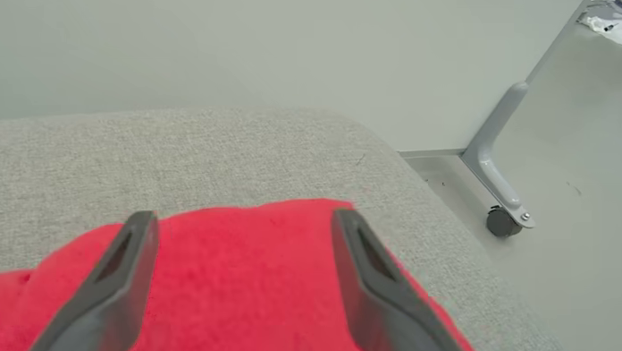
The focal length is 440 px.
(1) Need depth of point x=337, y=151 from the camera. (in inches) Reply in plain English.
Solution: Seen from the camera, point x=337, y=151 lies at a depth of 14.1 in.
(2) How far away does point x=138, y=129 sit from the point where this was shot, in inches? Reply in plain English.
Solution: Point x=138, y=129 sits 12.1 in from the camera.
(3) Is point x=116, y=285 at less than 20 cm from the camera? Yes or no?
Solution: Yes
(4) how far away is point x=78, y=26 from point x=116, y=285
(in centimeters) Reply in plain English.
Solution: As the crow flies, point x=116, y=285 to point x=78, y=26 is 51.5 cm.
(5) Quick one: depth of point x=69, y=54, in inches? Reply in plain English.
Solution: Measured from the camera, point x=69, y=54 is 19.8 in away.
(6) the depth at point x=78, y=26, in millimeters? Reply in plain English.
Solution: In this image, the depth of point x=78, y=26 is roughly 487 mm.
